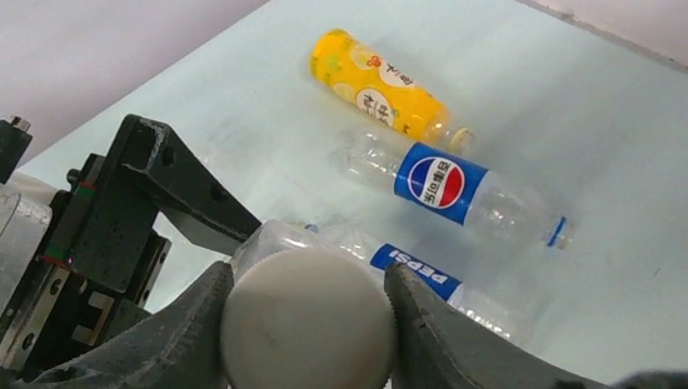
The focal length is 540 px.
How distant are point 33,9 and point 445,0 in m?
0.54

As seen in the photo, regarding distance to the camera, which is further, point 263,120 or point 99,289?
point 263,120

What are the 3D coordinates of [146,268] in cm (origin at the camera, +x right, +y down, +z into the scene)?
(-9.5, 3.6, 25.4)

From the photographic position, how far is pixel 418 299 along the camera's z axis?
11.3cm

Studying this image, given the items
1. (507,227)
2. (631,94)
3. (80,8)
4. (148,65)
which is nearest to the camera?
(507,227)

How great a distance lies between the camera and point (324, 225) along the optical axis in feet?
1.85

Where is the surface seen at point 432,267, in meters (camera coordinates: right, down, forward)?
(0.075, 0.063, 0.471)

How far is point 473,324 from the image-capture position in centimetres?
9.9

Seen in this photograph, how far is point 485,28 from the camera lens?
717mm

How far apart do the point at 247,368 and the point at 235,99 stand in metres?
0.62

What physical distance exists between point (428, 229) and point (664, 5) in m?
0.37

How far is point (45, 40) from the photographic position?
667mm

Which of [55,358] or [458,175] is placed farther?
[458,175]

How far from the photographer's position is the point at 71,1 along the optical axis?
0.66 m

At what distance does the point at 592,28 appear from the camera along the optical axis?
704 millimetres

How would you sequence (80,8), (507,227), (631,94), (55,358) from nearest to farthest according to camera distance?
(55,358), (507,227), (631,94), (80,8)

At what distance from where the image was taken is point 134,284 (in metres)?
0.24

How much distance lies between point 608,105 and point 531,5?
0.22 meters

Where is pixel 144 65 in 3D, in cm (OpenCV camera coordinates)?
(-29.5, -19.0, 78.3)

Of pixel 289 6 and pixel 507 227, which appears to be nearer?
pixel 507 227

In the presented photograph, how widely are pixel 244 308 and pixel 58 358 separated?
12.8 centimetres

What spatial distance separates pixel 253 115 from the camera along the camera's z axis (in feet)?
2.22

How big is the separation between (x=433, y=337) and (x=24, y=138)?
11.7 cm
